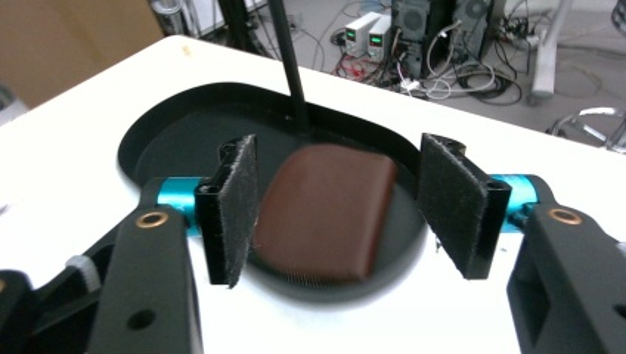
[request] For the log: distance between the surface at x=477, y=211 and the surface at x=166, y=53, in centimeters? Tell me briefly.
[reply] My estimate is 52.9 cm.
[request] For the log: distance between the surface at x=561, y=140 and the surface at x=114, y=70, in centimeters? Tell me briefly.
[reply] My estimate is 56.1 cm.
[request] For the log: distance between the surface at x=384, y=83 and the surface at x=211, y=251, in centimeters? Tell me briefly.
[reply] My estimate is 147.3 cm.
[request] Under 250 cm from the camera, the surface at x=384, y=83? Reply YES or NO.
[reply] YES.
